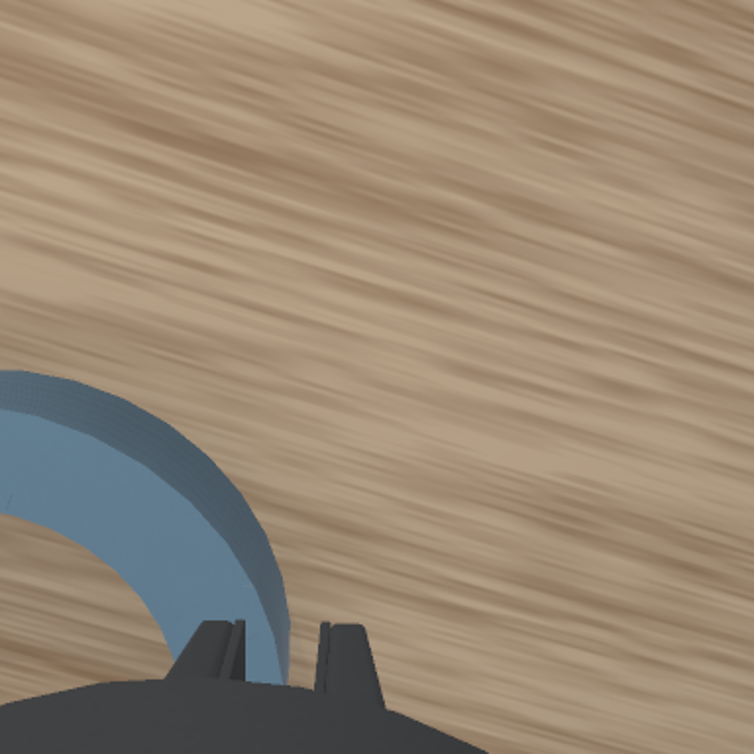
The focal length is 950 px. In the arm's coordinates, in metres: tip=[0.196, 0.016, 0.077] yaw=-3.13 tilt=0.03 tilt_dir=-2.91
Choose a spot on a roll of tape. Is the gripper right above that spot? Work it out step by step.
Roll of tape: at (85, 493)
Spot straight below the gripper: (302, 501)
Gap right in the image ≈ -0.036 m
Gap up in the image ≈ 0.010 m
Image right, in the arm's axes = (cos(yaw), sin(yaw)) = (cos(-3.13), sin(-3.13)) = (-1.000, -0.012)
Image up, in the arm's axes = (-sin(yaw), cos(yaw)) = (0.012, -1.000)
Move = gap right × image right + gap up × image up = -0.036 × (-1.000, -0.012) + 0.010 × (0.012, -1.000) = (0.036, -0.010) m
Target = tip + move = (0.196, 0.016) + (0.036, -0.010) = (0.232, 0.006) m
Length of the move = √(0.036² + (-0.010)²) = 0.037 m
Lined up (within 0.02 m)? 0.037 ≥ 0.02, so no
